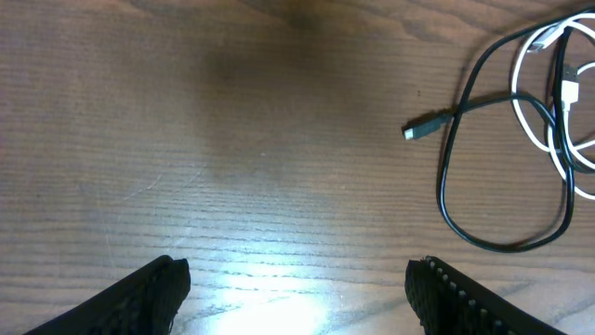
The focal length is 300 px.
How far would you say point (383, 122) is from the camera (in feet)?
0.696

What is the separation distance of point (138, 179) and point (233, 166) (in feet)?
0.193

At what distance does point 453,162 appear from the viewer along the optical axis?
0.224 metres

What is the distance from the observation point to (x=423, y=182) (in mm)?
221

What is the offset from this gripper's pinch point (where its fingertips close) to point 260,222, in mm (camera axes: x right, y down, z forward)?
(-26, 3, 108)

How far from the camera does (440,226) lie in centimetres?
22.7

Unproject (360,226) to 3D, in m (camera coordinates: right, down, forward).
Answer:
(0.043, 0.042, 0.216)

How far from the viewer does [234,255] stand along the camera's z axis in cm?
20.3

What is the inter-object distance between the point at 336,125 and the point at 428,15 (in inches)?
4.01

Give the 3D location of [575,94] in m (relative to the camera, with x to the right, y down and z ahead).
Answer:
(0.212, -0.056, 0.229)

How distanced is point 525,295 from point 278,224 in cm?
21.4

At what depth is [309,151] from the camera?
205 mm

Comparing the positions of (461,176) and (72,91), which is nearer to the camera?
(72,91)

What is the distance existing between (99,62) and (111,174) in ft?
0.221

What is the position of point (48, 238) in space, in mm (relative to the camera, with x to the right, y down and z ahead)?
(-154, 43, 182)

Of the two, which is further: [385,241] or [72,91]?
[385,241]

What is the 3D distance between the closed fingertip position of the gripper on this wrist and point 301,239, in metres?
0.115

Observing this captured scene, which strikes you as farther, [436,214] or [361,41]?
[436,214]

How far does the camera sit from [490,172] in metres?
0.230

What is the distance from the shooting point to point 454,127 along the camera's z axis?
213 millimetres

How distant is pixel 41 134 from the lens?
0.177 meters

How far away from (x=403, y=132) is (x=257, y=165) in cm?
10.5

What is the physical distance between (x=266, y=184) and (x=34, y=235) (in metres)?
0.143

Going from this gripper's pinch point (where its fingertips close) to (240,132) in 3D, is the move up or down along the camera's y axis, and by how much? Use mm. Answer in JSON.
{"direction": "up", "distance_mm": 57}

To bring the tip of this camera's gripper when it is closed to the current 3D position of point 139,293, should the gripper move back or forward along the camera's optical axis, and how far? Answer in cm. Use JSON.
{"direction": "back", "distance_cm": 2.1}
